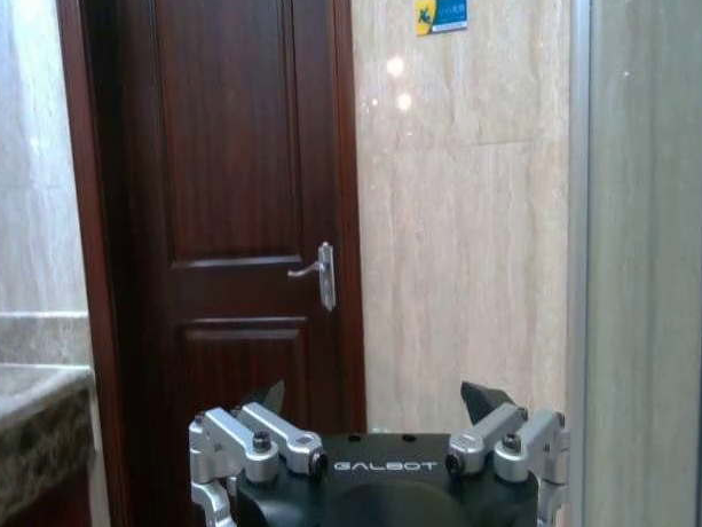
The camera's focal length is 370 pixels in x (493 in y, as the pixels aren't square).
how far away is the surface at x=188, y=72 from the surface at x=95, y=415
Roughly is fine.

It's about 82 cm.

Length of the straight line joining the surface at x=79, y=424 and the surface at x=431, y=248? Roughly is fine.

Roughly 108 cm in a straight line.

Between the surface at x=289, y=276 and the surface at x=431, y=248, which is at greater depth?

Probably the surface at x=289, y=276.

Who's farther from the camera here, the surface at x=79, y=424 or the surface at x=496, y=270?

Farther: the surface at x=79, y=424

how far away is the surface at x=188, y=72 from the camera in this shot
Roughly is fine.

The surface at x=188, y=72 sits about 111 cm away.

